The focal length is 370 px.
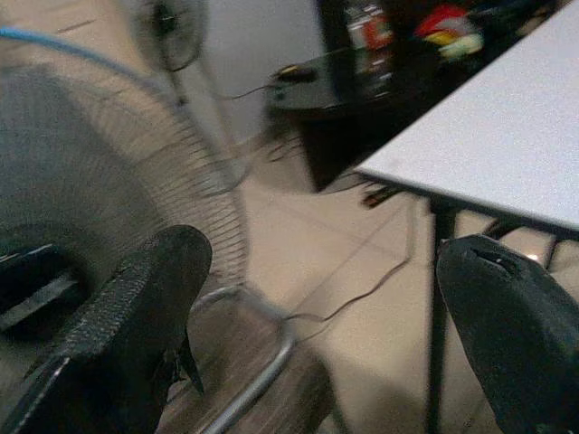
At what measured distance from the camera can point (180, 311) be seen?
8.0 centimetres

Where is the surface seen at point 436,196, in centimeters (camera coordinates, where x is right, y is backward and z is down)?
(14.6, -37.5, -2.0)

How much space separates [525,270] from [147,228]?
34.1 centimetres

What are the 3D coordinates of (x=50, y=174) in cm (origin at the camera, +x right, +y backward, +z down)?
(-20.8, -31.4, -3.6)

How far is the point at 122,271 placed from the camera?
72 mm

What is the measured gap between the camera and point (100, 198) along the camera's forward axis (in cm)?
33.7

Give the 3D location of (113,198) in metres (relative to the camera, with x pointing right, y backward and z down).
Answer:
(-0.167, -0.342, -0.017)

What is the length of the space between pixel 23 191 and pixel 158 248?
30.0 cm

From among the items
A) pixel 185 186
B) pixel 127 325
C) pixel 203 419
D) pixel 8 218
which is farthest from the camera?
pixel 203 419

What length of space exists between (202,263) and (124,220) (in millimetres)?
286

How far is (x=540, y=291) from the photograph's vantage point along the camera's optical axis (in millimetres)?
68

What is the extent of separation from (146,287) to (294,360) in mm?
486

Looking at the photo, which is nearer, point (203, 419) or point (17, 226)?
point (17, 226)

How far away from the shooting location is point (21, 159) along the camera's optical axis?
0.30 metres

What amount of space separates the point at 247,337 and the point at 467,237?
491 mm

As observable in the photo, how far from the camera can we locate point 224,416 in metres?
0.47

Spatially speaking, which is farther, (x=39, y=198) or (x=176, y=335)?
(x=39, y=198)

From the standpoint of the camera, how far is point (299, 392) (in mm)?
499

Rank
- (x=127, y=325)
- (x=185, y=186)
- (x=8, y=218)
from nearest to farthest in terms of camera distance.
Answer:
(x=127, y=325) → (x=8, y=218) → (x=185, y=186)

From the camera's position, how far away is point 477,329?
8.2 cm

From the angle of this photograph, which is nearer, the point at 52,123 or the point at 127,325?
the point at 127,325

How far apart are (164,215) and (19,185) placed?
119 mm

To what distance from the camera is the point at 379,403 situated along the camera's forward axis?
0.81 m
